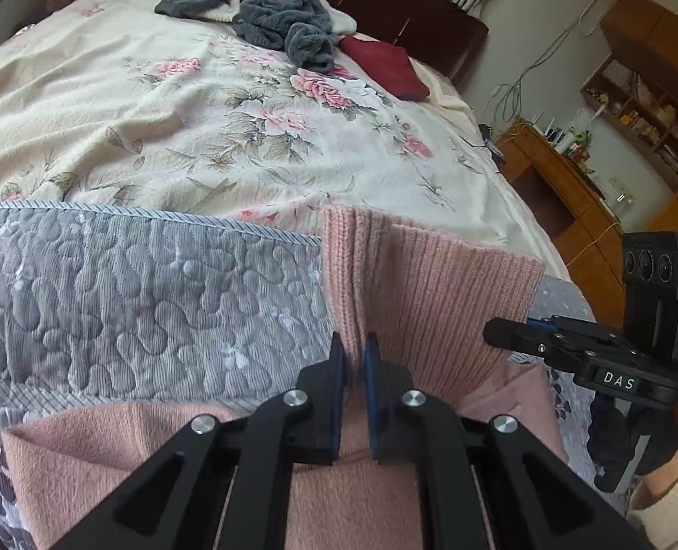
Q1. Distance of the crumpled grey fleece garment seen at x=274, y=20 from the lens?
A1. 0.533 m

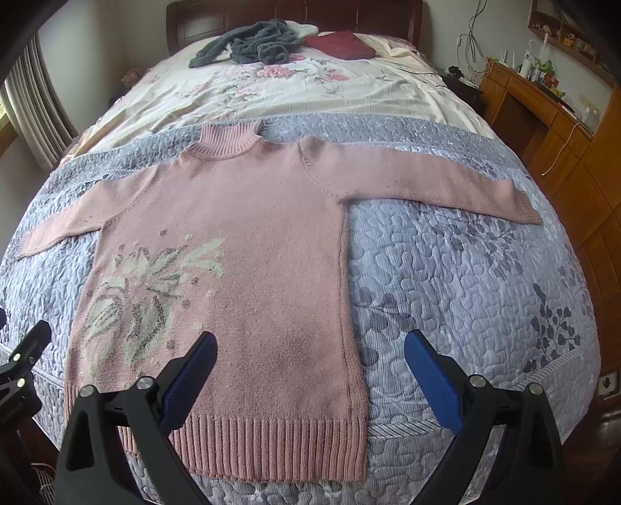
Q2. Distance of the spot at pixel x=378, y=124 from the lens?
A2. 0.470 m

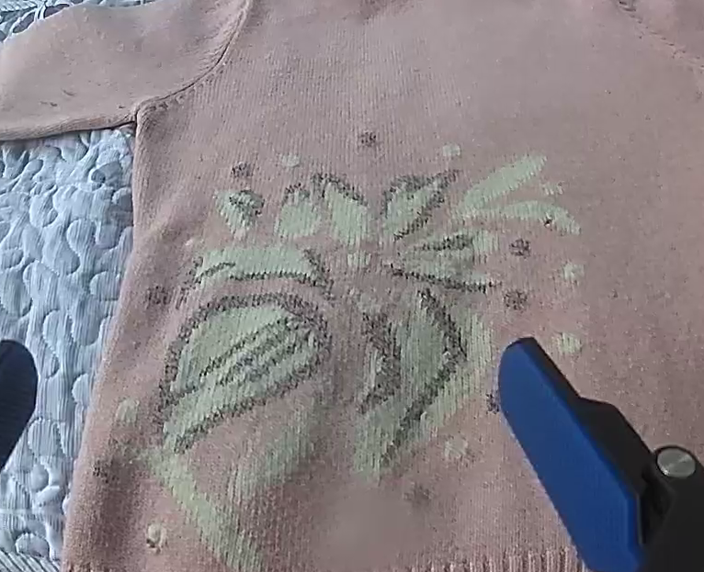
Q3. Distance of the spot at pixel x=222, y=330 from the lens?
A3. 0.285 m

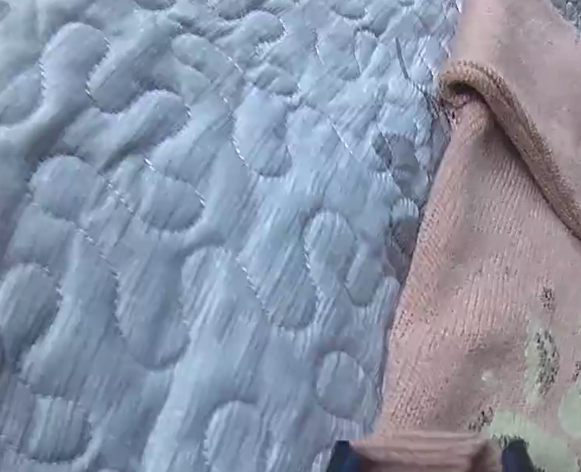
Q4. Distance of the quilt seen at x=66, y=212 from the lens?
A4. 0.118 m

